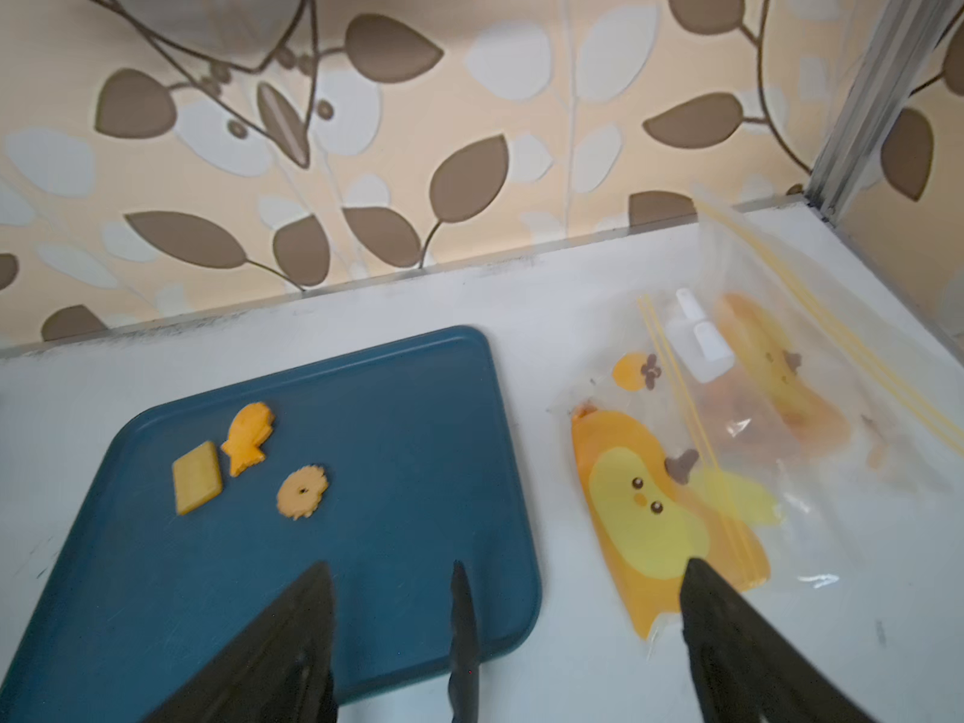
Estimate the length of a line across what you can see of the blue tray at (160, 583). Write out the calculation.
True span ~ 39.5 cm
Opposite edges: (36, 609), (519, 483)
Span in the image = sqrt((519 - 36)**2 + (609 - 483)**2) = 499 px
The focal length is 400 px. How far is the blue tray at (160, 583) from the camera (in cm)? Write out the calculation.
Distance from the camera = focal length * true span / span in the image = 400 * 39.5 / 499 = 31.7 cm
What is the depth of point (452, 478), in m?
0.336
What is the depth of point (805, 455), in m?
0.309
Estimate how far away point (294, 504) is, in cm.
33.6
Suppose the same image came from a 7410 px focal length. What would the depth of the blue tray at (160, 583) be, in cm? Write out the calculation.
Distance from the camera = focal length * true span / span in the image = 7410 * 39.5 / 499 = 586.6 cm
